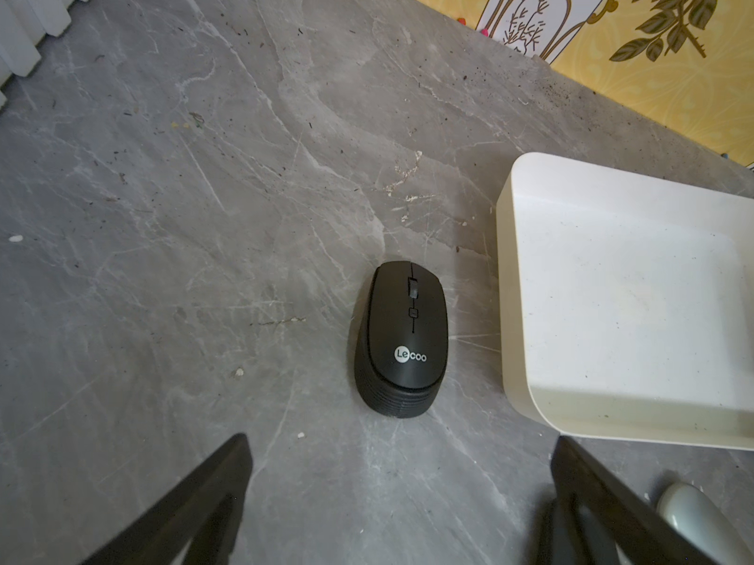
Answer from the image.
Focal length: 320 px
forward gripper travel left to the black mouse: 9 cm
